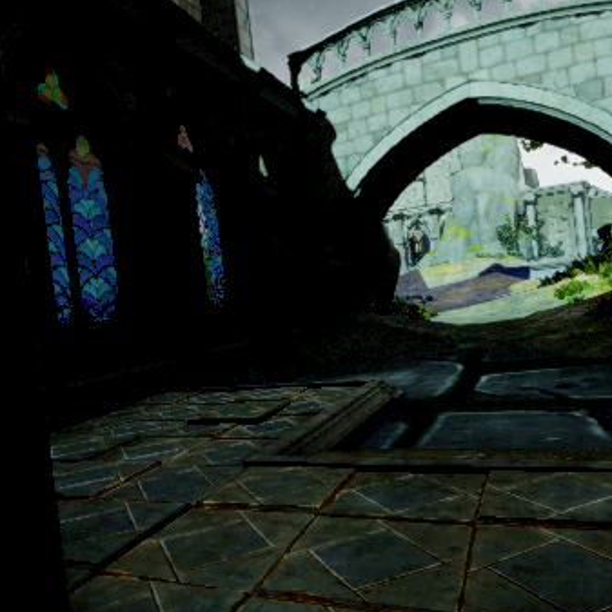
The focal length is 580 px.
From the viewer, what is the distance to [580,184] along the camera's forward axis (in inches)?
1853

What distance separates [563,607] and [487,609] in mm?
254

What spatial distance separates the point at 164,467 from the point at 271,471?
96cm

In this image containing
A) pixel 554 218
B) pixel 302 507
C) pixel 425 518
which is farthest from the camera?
pixel 554 218

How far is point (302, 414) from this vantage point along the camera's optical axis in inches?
226

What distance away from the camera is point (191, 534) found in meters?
2.99

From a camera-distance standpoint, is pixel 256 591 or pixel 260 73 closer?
pixel 256 591

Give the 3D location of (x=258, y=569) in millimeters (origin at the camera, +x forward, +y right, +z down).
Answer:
(2564, -216, 1173)

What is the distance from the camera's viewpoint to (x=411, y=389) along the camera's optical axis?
8.12m

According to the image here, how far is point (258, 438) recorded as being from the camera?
499 centimetres

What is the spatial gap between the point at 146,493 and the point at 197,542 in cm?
99

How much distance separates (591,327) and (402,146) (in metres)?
6.27

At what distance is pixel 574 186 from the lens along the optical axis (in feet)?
155

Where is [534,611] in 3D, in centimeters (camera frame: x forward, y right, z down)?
(206, 79, 107)

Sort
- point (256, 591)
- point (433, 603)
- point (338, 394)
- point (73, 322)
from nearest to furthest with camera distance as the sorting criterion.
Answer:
point (433, 603) < point (256, 591) < point (338, 394) < point (73, 322)

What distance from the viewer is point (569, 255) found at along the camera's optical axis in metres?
47.8

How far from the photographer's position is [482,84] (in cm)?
1381

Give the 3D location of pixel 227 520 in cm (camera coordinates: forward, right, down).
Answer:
(315, -43, 117)

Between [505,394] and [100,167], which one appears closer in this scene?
[505,394]

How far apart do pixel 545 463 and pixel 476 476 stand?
0.39 metres

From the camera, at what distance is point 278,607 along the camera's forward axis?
2235 millimetres

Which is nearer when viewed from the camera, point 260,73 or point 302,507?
point 302,507

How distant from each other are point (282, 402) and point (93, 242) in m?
16.5
